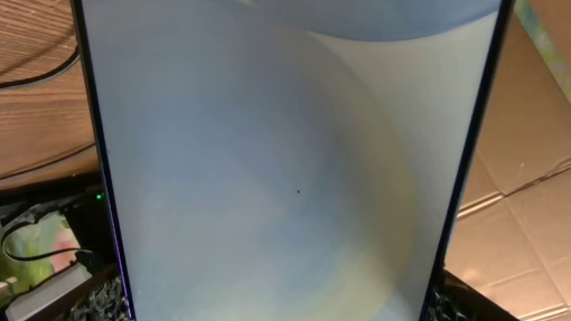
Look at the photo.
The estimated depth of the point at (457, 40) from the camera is 2.6 in.
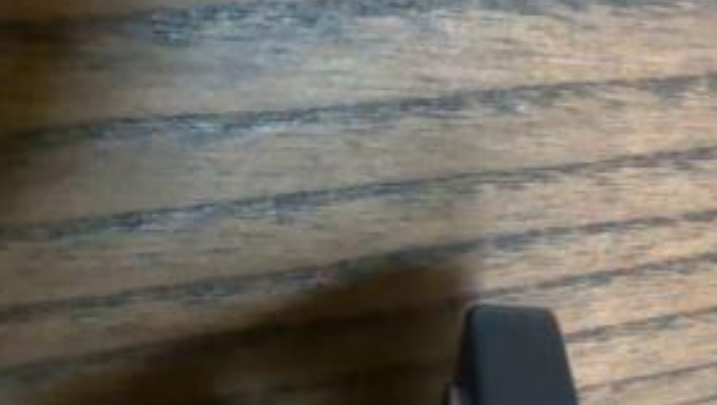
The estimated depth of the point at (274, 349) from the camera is 3.2 in.
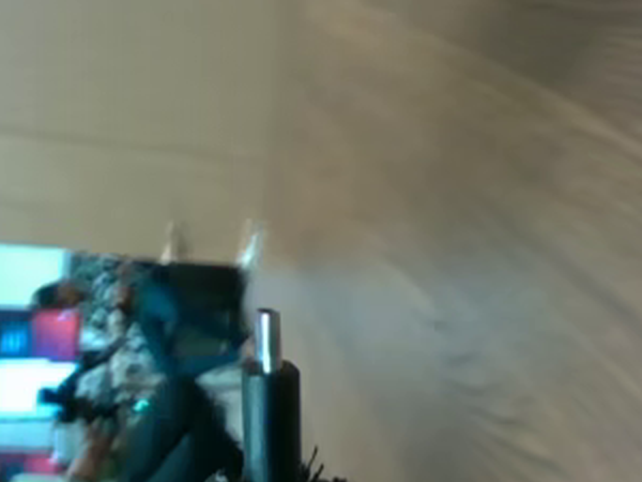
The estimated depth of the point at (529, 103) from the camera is 15.5 in.
